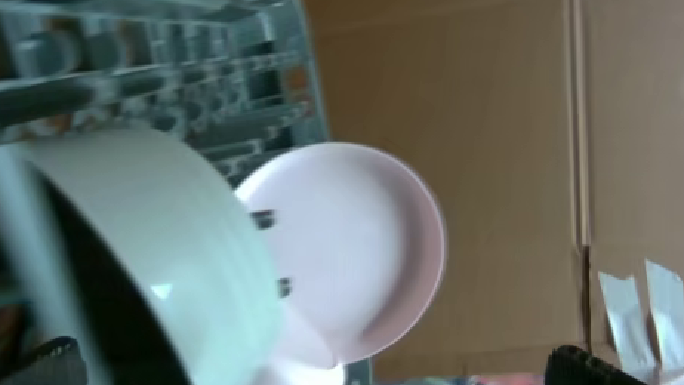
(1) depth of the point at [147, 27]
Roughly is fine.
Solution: About 303 mm from the camera.
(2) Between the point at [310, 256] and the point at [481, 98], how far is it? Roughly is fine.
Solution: ~435 mm
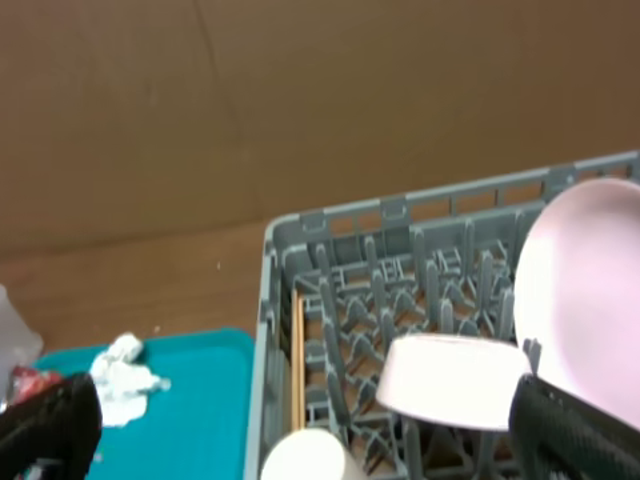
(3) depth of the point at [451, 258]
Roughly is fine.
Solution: About 521 mm from the camera.
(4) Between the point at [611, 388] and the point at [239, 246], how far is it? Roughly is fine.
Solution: ~488 mm
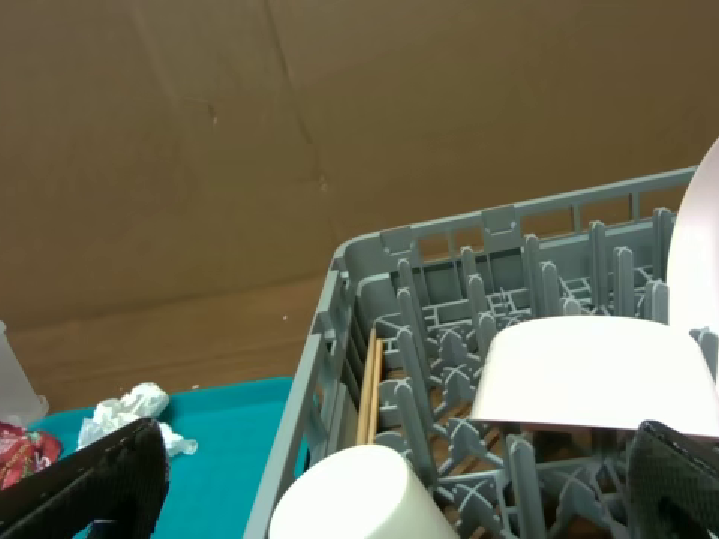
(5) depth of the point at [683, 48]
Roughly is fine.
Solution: About 485 mm from the camera.
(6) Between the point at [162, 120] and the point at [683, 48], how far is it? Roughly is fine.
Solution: ~591 mm
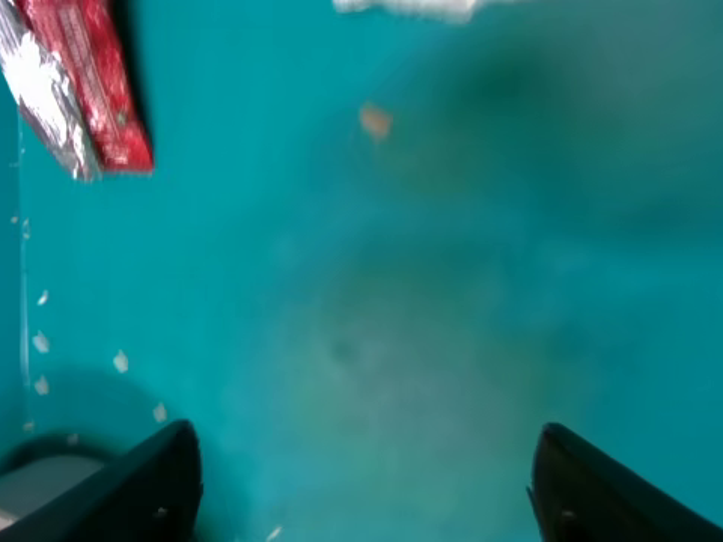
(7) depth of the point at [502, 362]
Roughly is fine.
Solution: About 149 mm from the camera.
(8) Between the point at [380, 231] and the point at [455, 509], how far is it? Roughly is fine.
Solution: ~101 mm
